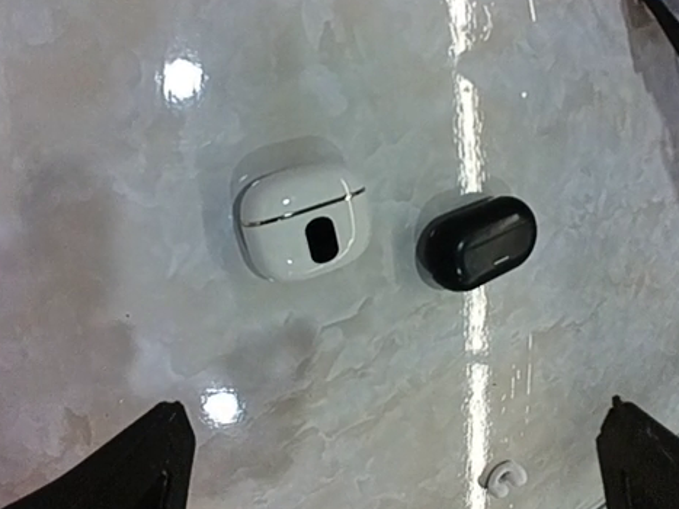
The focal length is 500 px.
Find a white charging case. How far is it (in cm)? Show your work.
Position in the image: (304, 218)
Opposite edges: (243, 237), (367, 205)
Size in the image = sqrt((367 - 243)**2 + (237 - 205)**2) = 128 px
Real size ~ 5.2 cm
Distance = focal length * real size / size in the image = 500 * 5.2 / 128 = 20.3 cm
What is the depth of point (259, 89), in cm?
19.9
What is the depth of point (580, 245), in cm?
31.0
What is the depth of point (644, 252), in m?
0.353
